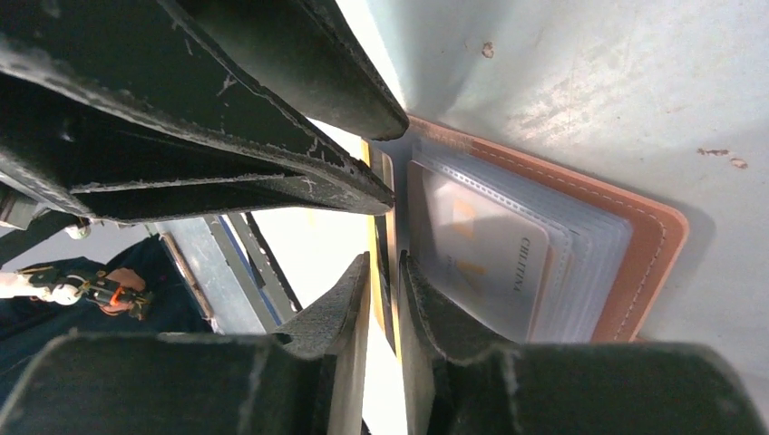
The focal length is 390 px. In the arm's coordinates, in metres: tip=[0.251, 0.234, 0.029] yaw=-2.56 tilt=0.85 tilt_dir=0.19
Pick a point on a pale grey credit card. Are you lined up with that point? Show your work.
Pale grey credit card: at (479, 245)
Going straight down, the gripper lands at: (418, 239)
Gap right in the image ≈ 0.037 m
Gap up in the image ≈ 0.027 m
Image right, in the arm's axes = (cos(yaw), sin(yaw)) = (cos(-2.56), sin(-2.56)) = (-0.836, -0.549)
Image up, in the arm's axes = (-sin(yaw), cos(yaw)) = (0.549, -0.836)
Move = gap right × image right + gap up × image up = 0.037 × (-0.836, -0.549) + 0.027 × (0.549, -0.836) = (-0.016, -0.043) m
New position = tip + move = (0.251, 0.234) + (-0.016, -0.043) = (0.235, 0.191) m
Distance to move = √((-0.016)² + (-0.043)²) = 0.046 m
Lined up (within 0.02 m)? 0.046 ≥ 0.02, so no
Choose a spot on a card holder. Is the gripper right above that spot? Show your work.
Card holder: at (657, 221)
Going straight down, the gripper lands at: (418, 239)
Gap right in the image ≈ 0.073 m
Gap up in the image ≈ 0.048 m
Image right, in the arm's axes = (cos(yaw), sin(yaw)) = (cos(-2.56), sin(-2.56)) = (-0.836, -0.549)
Image up, in the arm's axes = (-sin(yaw), cos(yaw)) = (0.549, -0.836)
Move = gap right × image right + gap up × image up = 0.073 × (-0.836, -0.549) + 0.048 × (0.549, -0.836) = (-0.035, -0.080) m
New position = tip + move = (0.251, 0.234) + (-0.035, -0.080) = (0.216, 0.154) m
Distance to move = √((-0.035)² + (-0.080)²) = 0.087 m
Lined up (within 0.02 m)? 0.087 ≥ 0.02, so no
